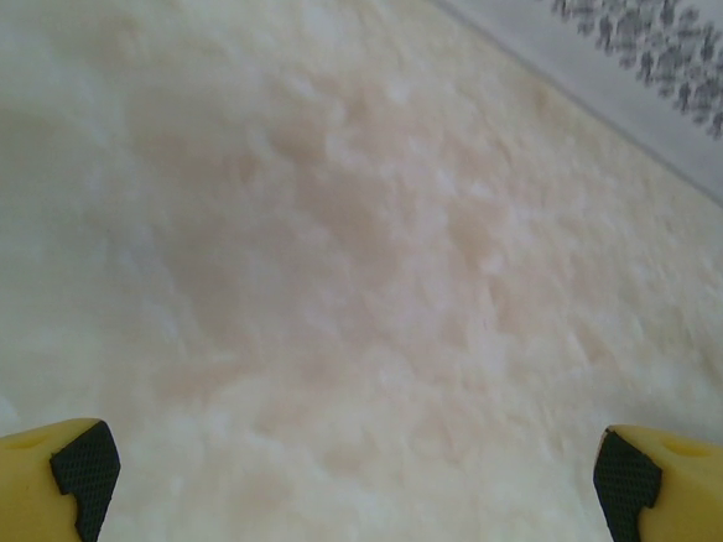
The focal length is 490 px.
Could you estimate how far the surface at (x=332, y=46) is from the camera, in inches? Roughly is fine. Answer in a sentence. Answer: Along the camera's viewing axis, the surface at (x=332, y=46) is 13 in out.
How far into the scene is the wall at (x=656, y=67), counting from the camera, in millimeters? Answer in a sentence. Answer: The estimated depth of the wall at (x=656, y=67) from the camera is 472 mm.
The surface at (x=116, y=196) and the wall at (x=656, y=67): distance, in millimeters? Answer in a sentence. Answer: As the crow flies, the surface at (x=116, y=196) to the wall at (x=656, y=67) is 498 mm.
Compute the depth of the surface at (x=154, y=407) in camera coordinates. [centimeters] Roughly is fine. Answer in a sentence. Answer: The surface at (x=154, y=407) sits 20 cm from the camera.
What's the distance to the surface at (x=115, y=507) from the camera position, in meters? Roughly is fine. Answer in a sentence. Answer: Looking through the camera, the surface at (x=115, y=507) is about 0.18 m away.
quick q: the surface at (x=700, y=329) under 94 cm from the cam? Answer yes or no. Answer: yes
